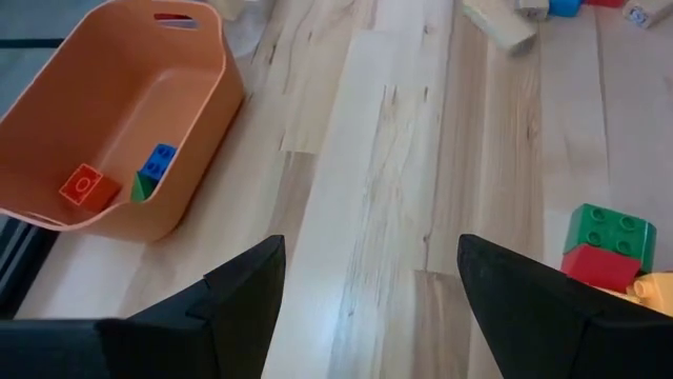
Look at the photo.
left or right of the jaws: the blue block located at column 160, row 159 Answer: The answer is left.
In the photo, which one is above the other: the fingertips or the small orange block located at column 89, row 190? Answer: In the photo, the small orange block located at column 89, row 190 is above the fingertips.
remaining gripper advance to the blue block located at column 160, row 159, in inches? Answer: Approximately 7.5 in.
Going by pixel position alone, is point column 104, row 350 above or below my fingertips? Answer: Point column 104, row 350 appears below the fingertips in the image.
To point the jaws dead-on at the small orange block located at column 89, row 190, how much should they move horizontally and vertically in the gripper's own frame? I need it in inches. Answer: Go 9.1 in left and 1.7 in down.
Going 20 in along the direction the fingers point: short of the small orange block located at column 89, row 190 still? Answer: No
